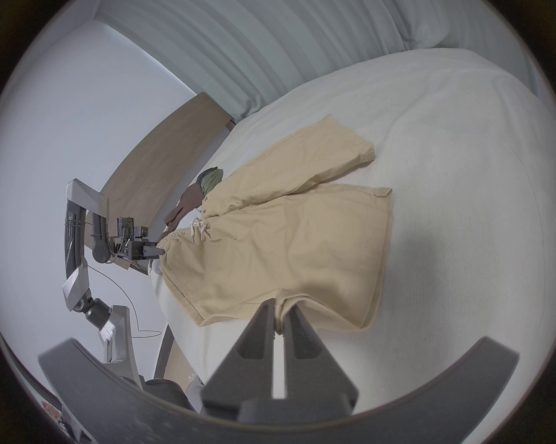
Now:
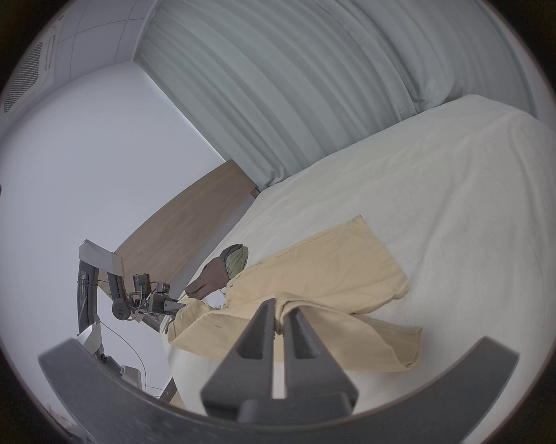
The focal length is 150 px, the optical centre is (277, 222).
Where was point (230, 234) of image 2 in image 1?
[205, 165]
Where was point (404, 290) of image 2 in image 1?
[369, 152]
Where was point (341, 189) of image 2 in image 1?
[316, 103]
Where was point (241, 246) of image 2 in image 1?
[215, 168]
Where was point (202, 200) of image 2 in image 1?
[174, 135]
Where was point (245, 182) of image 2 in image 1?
[219, 114]
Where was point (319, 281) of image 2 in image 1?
[287, 166]
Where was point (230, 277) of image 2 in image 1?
[206, 193]
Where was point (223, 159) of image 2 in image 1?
[194, 93]
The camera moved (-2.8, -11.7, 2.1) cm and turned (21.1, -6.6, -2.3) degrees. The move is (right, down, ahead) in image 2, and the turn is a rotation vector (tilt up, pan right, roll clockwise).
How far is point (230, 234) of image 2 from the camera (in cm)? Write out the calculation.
Same point in image 1: (205, 165)
Lens distortion: too large to triangulate
Estimated depth ≈ 106.2 cm
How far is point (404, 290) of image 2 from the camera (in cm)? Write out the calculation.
Same point in image 1: (369, 152)
Lens distortion: too large to triangulate
Estimated depth ≈ 15.7 cm
